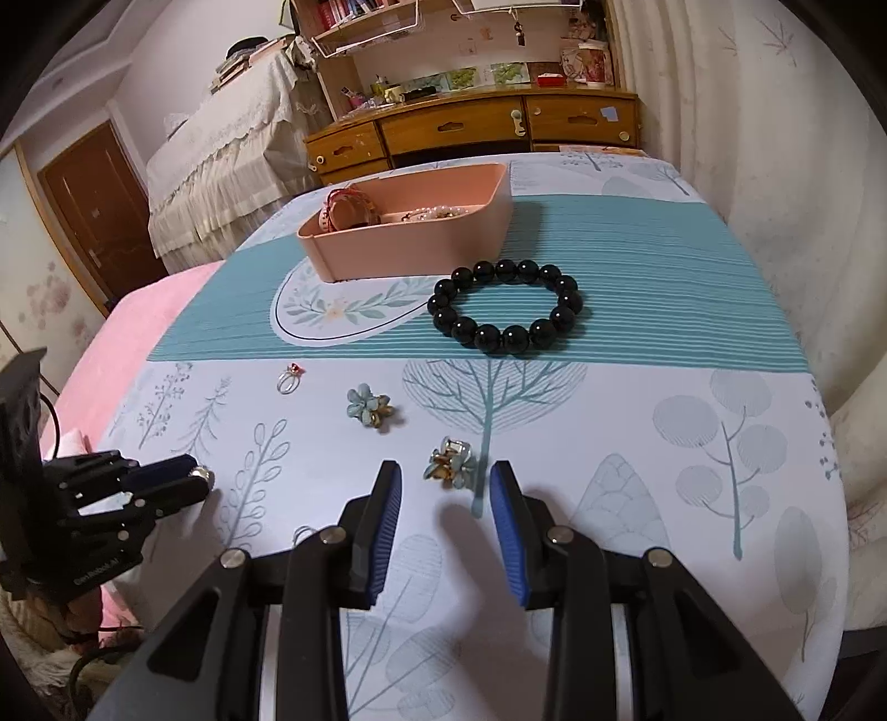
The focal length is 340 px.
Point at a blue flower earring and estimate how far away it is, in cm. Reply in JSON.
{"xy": [449, 462], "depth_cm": 14.1}
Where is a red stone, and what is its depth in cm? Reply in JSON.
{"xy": [291, 379], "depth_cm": 21.5}
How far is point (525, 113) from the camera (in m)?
0.767
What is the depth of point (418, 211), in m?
0.328
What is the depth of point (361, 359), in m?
0.210
